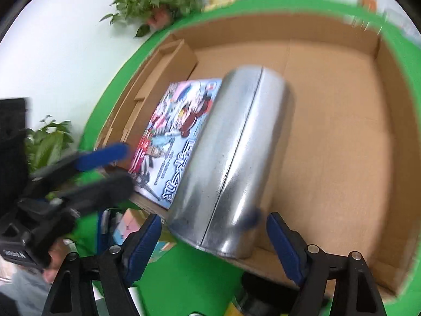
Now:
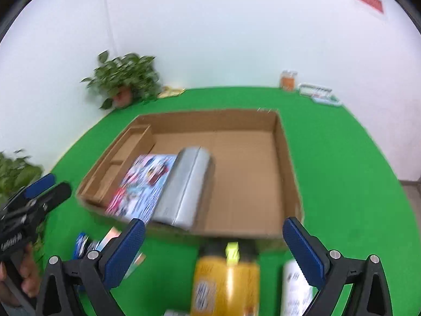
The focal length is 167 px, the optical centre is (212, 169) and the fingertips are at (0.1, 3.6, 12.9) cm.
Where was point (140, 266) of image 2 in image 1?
[169, 252]
